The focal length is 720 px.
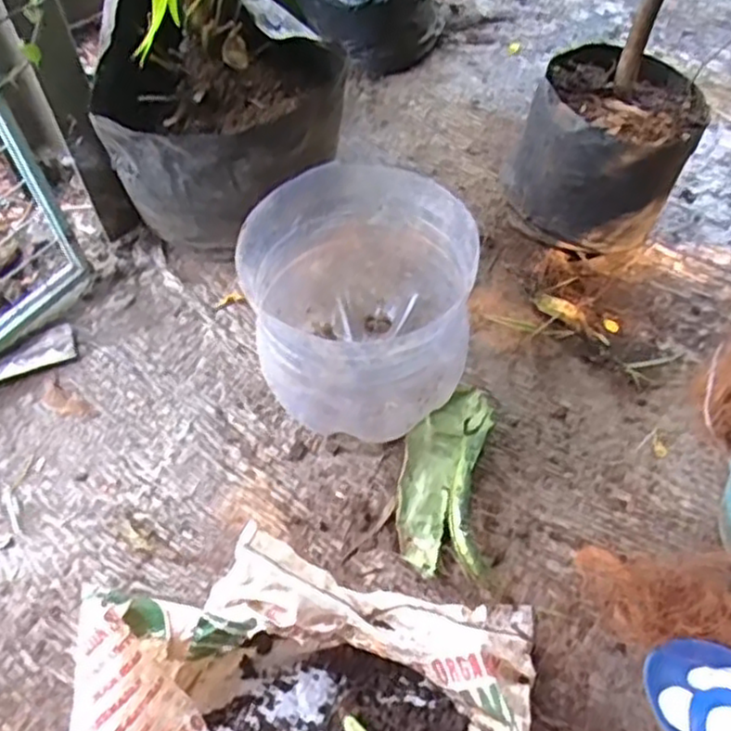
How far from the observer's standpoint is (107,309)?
988 millimetres

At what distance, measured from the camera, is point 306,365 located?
2.390 ft

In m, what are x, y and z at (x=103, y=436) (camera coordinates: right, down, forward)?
(-0.323, 0.087, 0.884)

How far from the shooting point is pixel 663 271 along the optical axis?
1.02 metres

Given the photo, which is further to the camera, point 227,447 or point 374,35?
point 374,35

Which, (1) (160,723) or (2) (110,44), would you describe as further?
(2) (110,44)

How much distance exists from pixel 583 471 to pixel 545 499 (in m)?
0.06

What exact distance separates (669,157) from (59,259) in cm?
83.7

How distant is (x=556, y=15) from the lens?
1353 mm

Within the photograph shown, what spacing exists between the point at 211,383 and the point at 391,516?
29.2cm

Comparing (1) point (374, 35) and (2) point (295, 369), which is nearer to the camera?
(2) point (295, 369)

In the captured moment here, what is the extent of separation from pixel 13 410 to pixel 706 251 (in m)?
0.97

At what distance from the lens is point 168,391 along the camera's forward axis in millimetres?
919

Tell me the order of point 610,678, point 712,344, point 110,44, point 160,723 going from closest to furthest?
1. point 160,723
2. point 610,678
3. point 110,44
4. point 712,344

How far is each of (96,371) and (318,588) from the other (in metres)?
0.43

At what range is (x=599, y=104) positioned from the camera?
2.982 feet

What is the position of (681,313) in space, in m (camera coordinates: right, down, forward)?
(0.429, -0.071, 0.974)

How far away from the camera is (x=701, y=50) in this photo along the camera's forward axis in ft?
4.24

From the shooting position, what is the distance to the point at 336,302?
3.142ft

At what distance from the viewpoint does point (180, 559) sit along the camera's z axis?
80.2 cm

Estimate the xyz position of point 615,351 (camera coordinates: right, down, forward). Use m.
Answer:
(0.330, -0.019, 0.948)

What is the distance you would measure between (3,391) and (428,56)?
89.9cm

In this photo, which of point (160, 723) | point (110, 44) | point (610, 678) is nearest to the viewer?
point (160, 723)
